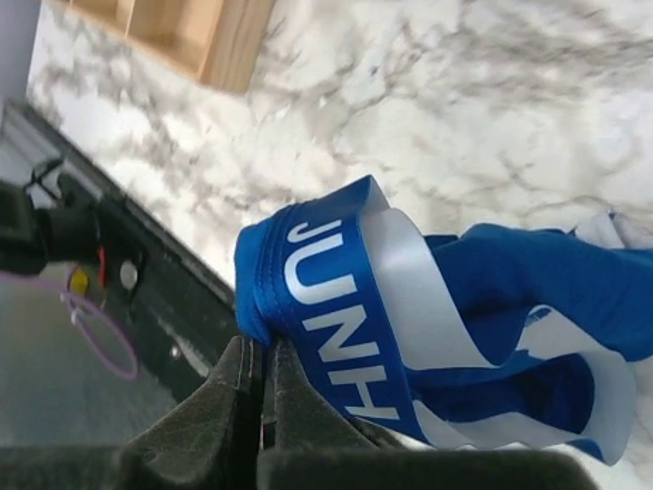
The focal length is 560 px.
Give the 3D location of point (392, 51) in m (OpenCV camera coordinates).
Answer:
(0.043, -0.127, 0.374)

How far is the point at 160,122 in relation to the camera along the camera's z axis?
536 millimetres

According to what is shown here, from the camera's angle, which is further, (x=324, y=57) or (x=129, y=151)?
(x=129, y=151)

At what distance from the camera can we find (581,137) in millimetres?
305

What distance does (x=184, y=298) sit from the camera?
20.65 inches

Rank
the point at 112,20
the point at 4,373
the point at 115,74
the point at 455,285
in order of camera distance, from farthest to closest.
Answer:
the point at 4,373
the point at 115,74
the point at 112,20
the point at 455,285

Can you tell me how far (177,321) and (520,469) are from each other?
526mm

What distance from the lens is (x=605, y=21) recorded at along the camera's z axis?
0.974 ft

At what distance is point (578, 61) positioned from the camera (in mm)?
305

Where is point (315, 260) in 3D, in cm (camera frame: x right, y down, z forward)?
(-0.3, 0.4, 13.8)

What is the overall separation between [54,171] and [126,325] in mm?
228

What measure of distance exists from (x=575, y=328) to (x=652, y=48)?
171 millimetres

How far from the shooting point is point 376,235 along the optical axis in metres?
0.14

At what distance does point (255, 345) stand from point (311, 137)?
0.31m

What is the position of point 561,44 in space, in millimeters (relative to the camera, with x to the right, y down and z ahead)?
(126, -107, 310)

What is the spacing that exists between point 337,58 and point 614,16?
0.18 m

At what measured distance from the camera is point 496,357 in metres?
0.16

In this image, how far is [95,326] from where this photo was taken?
0.63 m

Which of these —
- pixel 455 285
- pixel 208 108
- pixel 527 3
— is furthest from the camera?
pixel 208 108

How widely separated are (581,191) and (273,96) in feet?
0.79

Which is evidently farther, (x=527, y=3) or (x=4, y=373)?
(x=4, y=373)

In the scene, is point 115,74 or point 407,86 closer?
point 407,86

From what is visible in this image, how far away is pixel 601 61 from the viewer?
299 mm
